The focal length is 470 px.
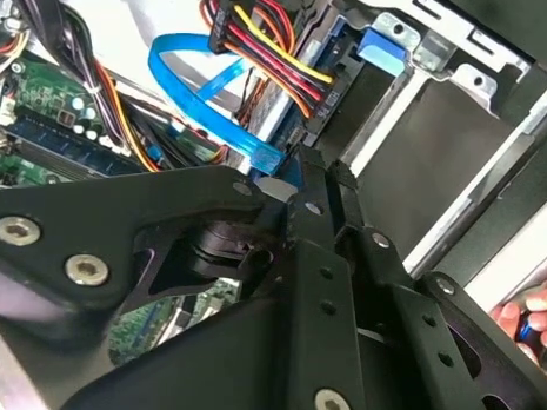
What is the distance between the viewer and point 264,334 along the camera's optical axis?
0.083 m

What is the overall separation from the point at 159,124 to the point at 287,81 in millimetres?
139

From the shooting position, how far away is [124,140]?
294 mm

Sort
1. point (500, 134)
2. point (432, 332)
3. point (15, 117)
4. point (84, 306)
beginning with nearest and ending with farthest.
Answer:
point (84, 306) → point (432, 332) → point (500, 134) → point (15, 117)

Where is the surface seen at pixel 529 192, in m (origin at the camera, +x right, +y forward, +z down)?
(0.097, 0.172, -0.005)

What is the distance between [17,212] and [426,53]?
140mm

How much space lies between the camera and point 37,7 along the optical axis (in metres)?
0.194

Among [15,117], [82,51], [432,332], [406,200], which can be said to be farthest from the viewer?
[15,117]

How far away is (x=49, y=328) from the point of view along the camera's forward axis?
0.071m

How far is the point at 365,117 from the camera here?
7.12 inches

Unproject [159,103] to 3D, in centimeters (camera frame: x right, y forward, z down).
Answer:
(-8.2, 33.7, -7.3)

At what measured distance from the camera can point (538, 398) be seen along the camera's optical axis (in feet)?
0.303

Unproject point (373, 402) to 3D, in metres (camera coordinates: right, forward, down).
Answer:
(0.017, 0.079, 0.034)

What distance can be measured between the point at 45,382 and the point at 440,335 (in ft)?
0.230

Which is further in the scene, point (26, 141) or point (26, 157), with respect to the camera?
point (26, 157)

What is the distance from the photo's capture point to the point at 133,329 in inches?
16.84

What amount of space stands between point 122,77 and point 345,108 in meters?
0.207

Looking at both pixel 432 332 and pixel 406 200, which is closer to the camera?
pixel 432 332

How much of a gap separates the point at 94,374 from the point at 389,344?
0.056 m

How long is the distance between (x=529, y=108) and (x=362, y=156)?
0.062 m

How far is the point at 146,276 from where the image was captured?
0.341 ft

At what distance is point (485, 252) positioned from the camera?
0.608ft

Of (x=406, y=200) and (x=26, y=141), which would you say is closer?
(x=406, y=200)
